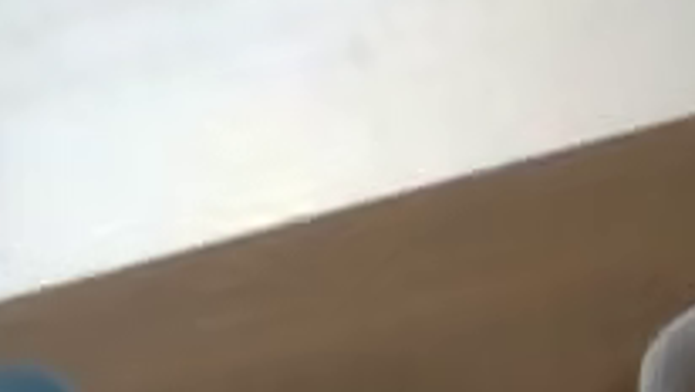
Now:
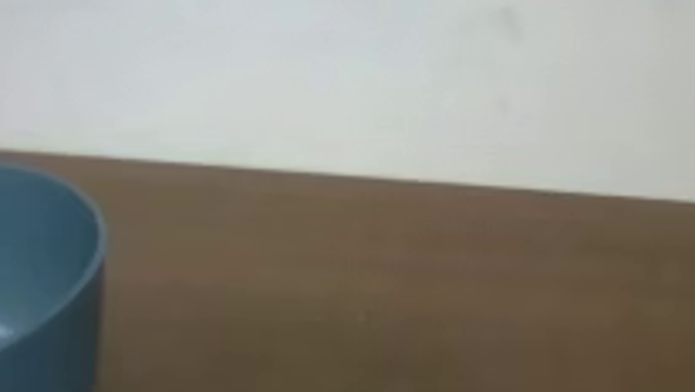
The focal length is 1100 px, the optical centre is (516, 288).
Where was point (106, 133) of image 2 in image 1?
[43, 267]
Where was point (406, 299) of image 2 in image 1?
[355, 332]
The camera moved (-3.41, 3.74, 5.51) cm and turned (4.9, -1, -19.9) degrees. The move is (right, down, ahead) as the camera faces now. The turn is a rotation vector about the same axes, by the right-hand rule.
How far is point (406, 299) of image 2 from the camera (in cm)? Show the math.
Match in image 1: (355, 332)
Lens distortion: small
Without the rotation = (355, 332) rotated by (-4.9, 1, 19.9) degrees = (352, 370)
Shift in y = 370 − 299 = 71 px
Pixels from centre = 370 − 288 = 82 px
Depth = (focal length × move down − pixels from centre × move ahead) / shift = (1100 × 3.74 − 82 × 5.51) / 71 = (4114 − 451.82) / 71 = 3662.18 / 71 = 51.6 cm
